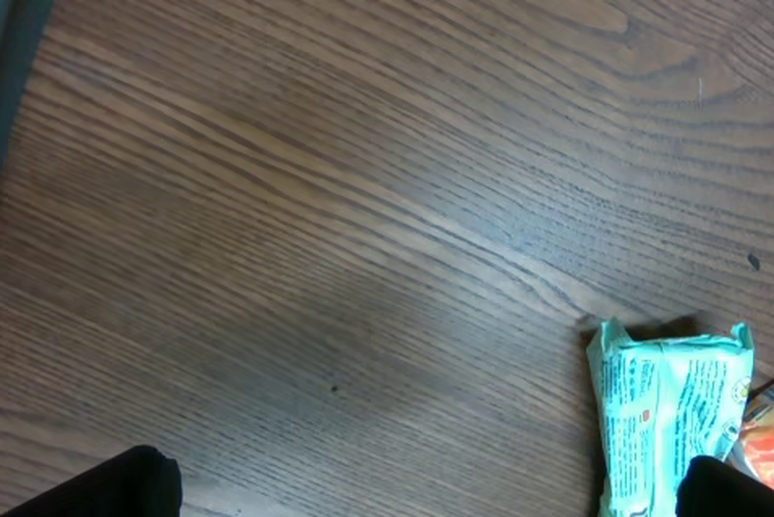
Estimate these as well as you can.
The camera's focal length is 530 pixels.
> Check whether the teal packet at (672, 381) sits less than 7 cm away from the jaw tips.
No
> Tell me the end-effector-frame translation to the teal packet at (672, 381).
11.0 cm right / 6.5 cm down / 12.1 cm forward
